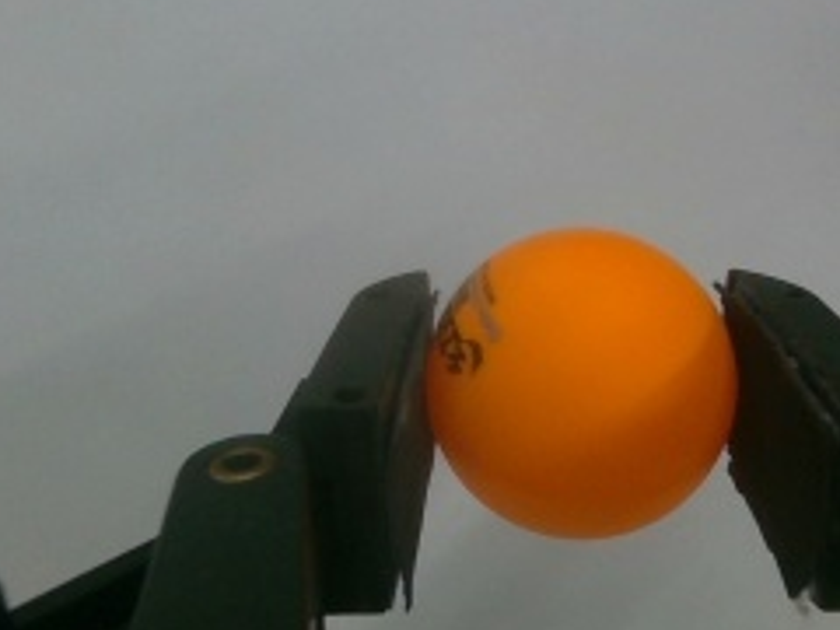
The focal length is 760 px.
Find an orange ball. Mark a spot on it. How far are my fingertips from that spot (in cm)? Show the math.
Where the fingertips would meet: at (569, 337), depth ≈ 11.4 cm
Orange ball: at (579, 383), depth ≈ 7.2 cm
Ahead = object depth − fingertip depth = 7.2 − 11.4 = -4.2 cm
Right of the fingertips ≈ -0.3 cm
Down from the fingertips ≈ 0.2 cm
Distance = √(ahead² + right² + down²) = √((-4.2)² + (-0.3)² + 0.2²) = 4.2 cm
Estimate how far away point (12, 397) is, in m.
0.173
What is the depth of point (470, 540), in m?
0.181
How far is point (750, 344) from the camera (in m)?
0.084
